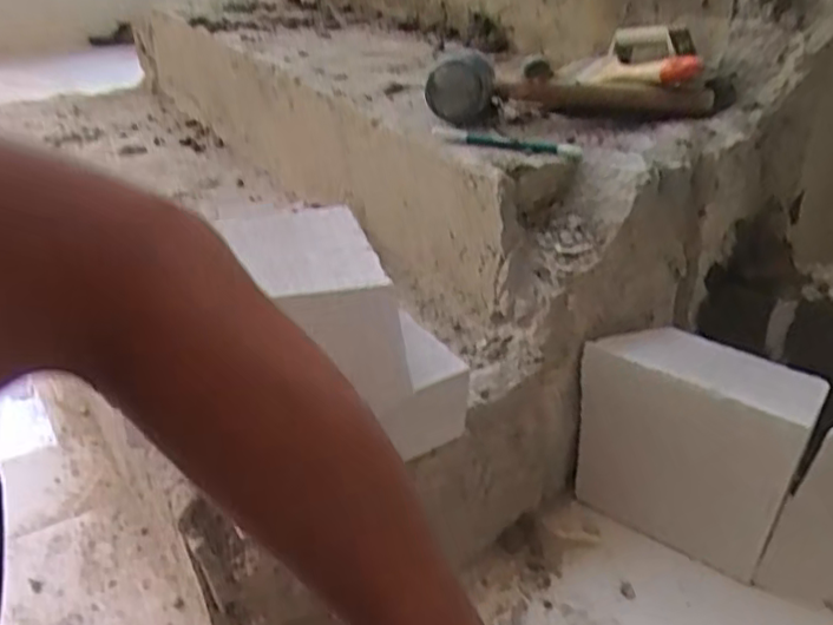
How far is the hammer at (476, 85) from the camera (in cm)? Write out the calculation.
Edge pixels: (426, 105), (715, 93)
Real size across the line of sight ≈ 30.4 cm
Apparent size = sqrt((715 - 426)^2 + (105 - 93)^2) = 289 px
Focal length ≈ 730 px
Depth = focal length * real size / apparent size = 730 * 30.4 / 289 = 76.8 cm
